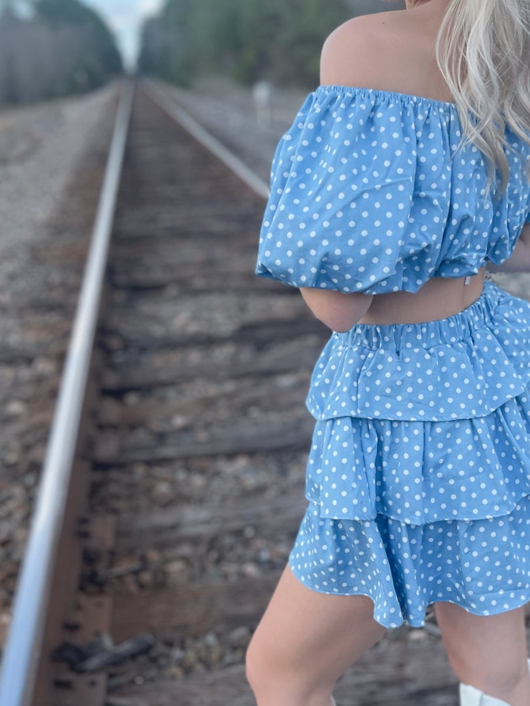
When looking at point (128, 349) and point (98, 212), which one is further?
point (98, 212)

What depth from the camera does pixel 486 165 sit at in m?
1.33

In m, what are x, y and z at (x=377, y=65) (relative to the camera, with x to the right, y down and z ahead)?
(0.15, -0.38, 1.29)

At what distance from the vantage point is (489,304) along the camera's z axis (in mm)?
1526

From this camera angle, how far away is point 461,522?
4.74ft

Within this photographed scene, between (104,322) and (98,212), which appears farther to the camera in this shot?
(98,212)

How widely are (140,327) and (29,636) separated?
2.91 metres

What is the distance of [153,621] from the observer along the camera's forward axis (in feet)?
9.31

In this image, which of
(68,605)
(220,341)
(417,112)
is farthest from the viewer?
(220,341)

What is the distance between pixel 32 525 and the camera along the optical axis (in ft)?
10.3

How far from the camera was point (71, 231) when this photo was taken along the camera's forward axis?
27.5ft

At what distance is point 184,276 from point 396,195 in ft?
16.4

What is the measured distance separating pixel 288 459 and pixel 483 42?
2.66 metres

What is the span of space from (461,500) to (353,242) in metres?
0.42

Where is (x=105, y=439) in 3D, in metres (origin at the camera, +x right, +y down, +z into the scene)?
(-0.63, 0.34, 3.94)

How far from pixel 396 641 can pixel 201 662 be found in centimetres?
53

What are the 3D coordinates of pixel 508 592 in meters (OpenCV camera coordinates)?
(0.37, 0.36, 1.48)

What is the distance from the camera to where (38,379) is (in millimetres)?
4774

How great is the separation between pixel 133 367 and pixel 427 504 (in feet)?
11.3

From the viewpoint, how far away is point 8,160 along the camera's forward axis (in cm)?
1629

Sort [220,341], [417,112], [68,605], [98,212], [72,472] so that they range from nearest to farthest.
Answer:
[417,112], [68,605], [72,472], [220,341], [98,212]

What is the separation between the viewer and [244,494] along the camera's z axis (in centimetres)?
353

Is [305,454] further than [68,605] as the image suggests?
Yes
